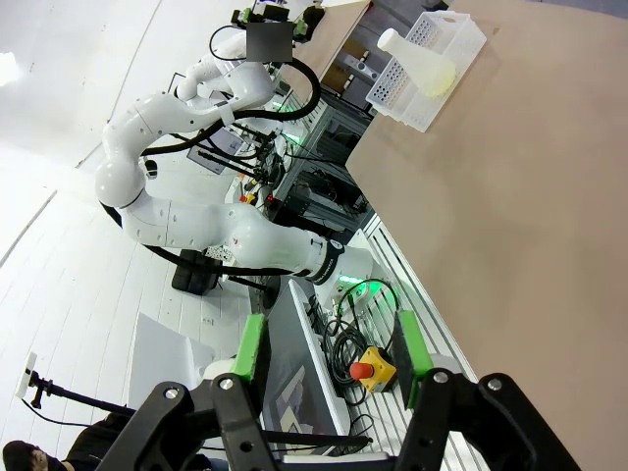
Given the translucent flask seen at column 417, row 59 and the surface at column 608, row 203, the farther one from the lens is the translucent flask seen at column 417, row 59.
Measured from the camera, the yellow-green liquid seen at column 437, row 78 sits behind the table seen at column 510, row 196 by 17.0 centimeters.
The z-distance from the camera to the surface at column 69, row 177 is 301.1 centimeters.
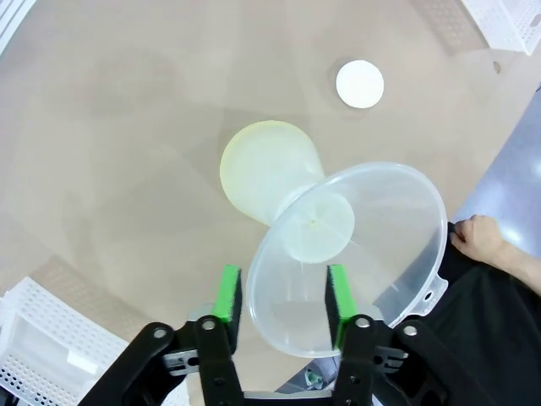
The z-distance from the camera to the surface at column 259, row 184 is 32.5 centimeters.
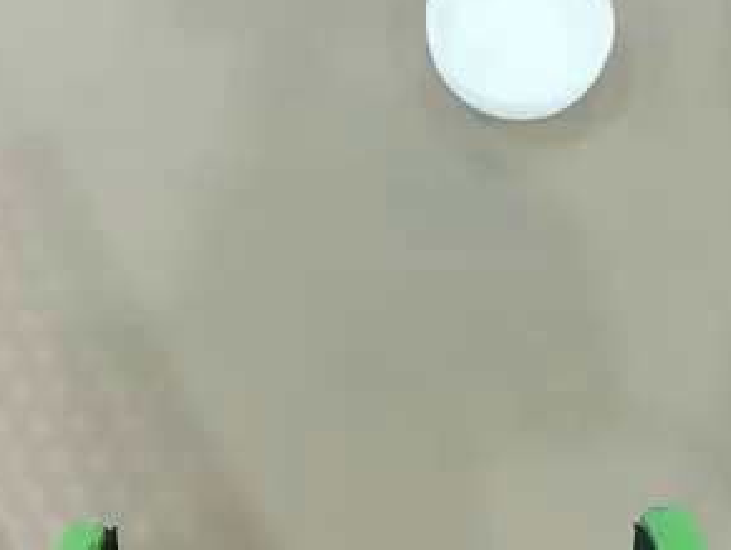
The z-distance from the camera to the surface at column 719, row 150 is 24.6 centimeters.
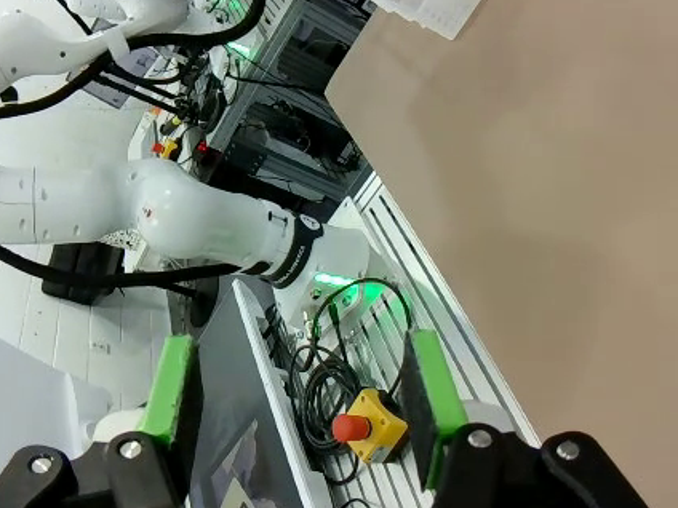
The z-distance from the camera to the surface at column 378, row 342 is 87.4 centimeters.
